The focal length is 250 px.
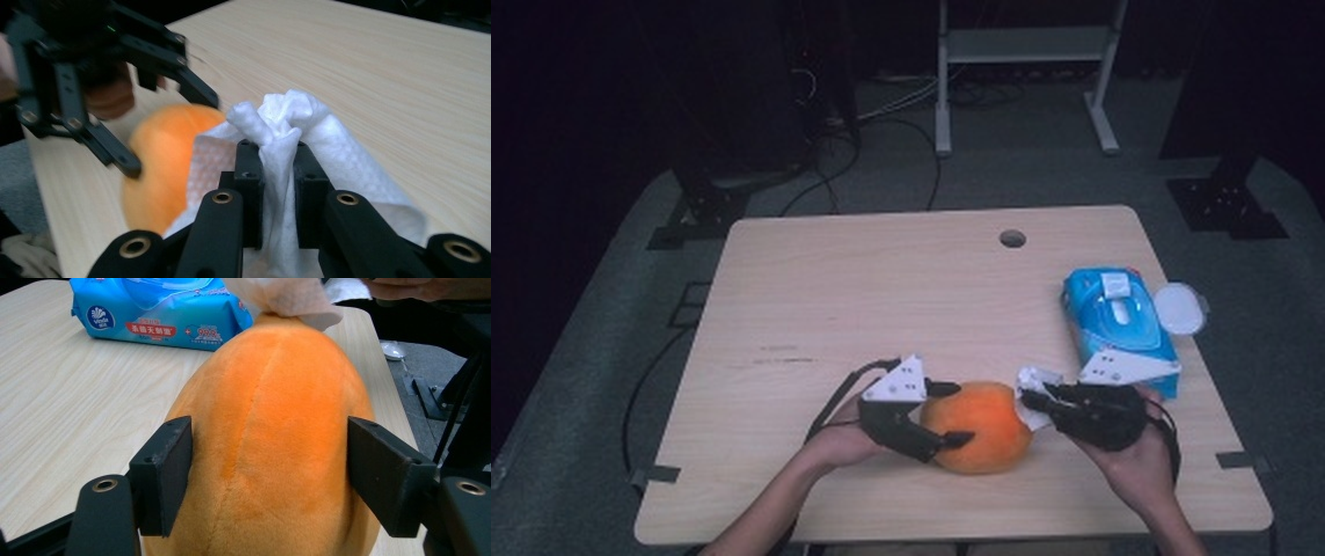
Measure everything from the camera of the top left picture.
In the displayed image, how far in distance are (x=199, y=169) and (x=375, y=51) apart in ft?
1.236

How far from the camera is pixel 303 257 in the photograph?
81 mm

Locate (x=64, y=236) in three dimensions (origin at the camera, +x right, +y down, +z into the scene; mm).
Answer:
(-159, 86, 219)

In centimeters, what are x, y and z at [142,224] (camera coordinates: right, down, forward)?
(-4.9, 4.1, 12.0)

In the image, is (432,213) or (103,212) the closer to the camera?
(432,213)

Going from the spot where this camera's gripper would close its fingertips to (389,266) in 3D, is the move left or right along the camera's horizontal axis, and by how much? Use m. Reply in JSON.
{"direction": "right", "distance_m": 0.018}

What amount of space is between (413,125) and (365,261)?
0.896 ft

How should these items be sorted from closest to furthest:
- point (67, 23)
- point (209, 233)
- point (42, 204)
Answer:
1. point (209, 233)
2. point (67, 23)
3. point (42, 204)

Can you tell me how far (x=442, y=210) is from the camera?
200mm

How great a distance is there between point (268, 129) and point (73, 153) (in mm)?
290

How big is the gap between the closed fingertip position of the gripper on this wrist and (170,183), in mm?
45

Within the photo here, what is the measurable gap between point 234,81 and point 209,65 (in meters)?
0.069

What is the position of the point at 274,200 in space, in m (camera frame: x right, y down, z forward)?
(0.010, 0.021, 0.084)

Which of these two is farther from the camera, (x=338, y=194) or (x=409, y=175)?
(x=409, y=175)

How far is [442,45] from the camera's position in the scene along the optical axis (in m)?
0.371

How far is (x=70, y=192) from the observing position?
9.94 inches

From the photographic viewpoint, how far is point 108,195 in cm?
24.6

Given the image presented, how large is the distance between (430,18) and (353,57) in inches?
62.03

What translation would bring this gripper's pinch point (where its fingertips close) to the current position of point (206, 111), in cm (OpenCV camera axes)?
(-3.2, -2.3, 4.0)

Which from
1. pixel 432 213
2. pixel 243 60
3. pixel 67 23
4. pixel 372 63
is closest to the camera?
pixel 67 23

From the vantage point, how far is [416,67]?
0.339 metres

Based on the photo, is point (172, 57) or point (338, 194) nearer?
point (338, 194)

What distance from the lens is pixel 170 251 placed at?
0.060 metres

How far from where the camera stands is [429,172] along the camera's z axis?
0.737ft

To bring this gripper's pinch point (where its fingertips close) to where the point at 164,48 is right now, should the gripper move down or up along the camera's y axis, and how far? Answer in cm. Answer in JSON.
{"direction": "up", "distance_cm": 7.9}

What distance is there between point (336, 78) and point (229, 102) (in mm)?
149

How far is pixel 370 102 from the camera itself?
0.983 ft
